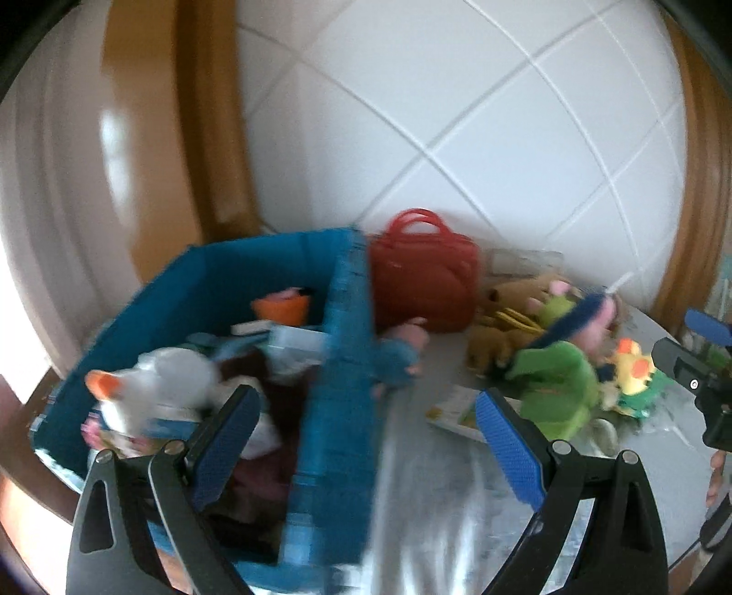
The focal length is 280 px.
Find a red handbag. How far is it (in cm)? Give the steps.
Pixel: (423, 279)
Opposite edges: (425, 208), (425, 318)
Apparent size = 318 - 208 = 110 px
True size ≈ 25.8 cm
Depth = focal length · true size / apparent size = 280 · 25.8 / 110 = 65.7 cm
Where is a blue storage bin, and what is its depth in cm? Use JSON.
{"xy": [339, 366], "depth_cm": 24.0}
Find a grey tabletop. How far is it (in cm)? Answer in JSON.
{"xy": [435, 513], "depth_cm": 34.1}
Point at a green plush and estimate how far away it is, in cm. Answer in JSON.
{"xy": [561, 389], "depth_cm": 38.8}
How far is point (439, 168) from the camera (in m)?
0.607
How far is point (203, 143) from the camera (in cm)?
48.2
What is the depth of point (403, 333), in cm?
60.6
